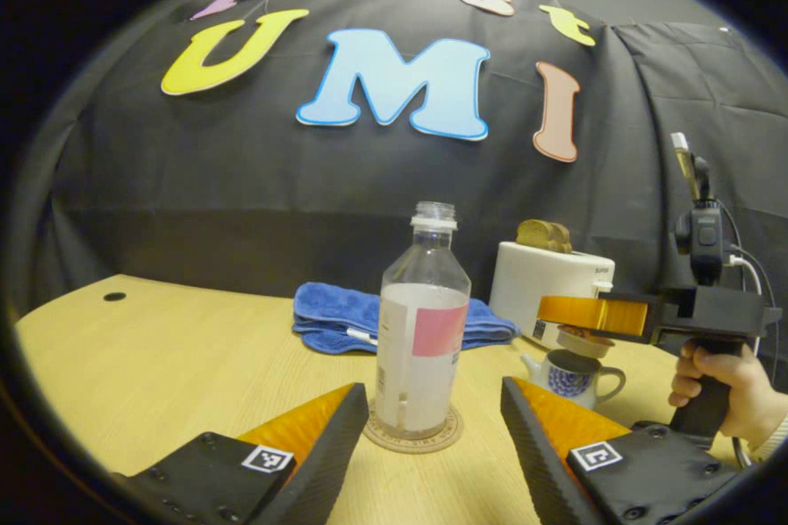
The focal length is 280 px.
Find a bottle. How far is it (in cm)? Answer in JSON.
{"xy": [424, 294], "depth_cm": 16.7}
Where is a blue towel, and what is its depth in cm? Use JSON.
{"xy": [333, 309], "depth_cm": 40.3}
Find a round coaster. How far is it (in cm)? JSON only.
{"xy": [440, 441], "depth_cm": 20.2}
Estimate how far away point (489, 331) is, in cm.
43.6
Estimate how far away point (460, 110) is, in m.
0.51
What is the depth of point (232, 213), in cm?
44.6
